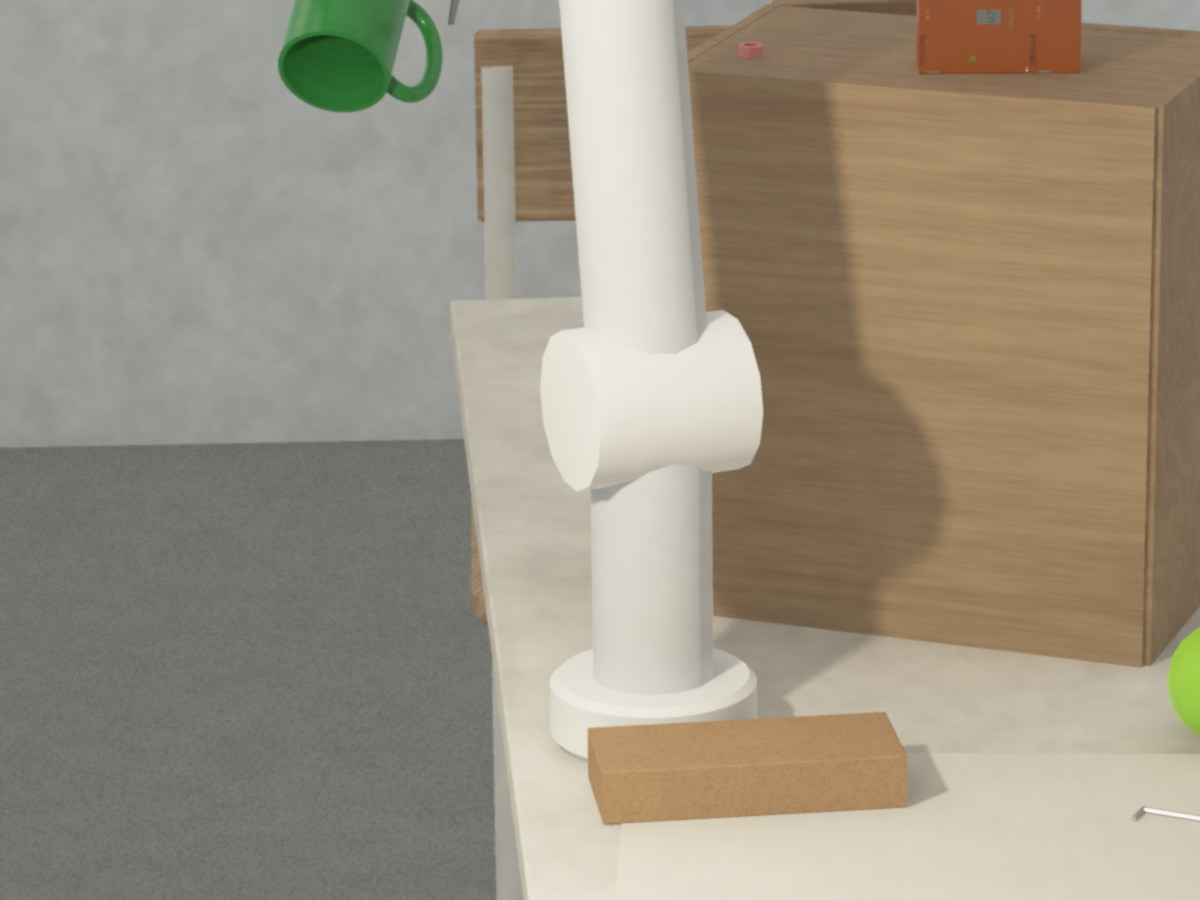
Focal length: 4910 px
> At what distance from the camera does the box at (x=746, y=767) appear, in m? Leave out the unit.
2.51
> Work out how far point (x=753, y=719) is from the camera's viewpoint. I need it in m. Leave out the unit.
2.57
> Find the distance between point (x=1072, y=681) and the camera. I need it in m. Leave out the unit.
2.70
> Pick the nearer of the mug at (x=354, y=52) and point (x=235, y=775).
mug at (x=354, y=52)
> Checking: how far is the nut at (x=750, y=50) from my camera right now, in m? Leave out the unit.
2.74
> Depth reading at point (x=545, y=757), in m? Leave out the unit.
2.60
